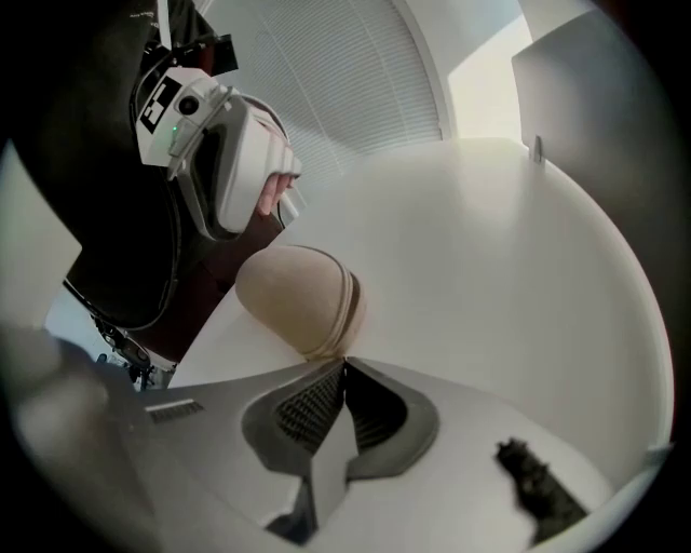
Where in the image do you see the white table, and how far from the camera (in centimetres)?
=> (487, 270), 12.6 cm
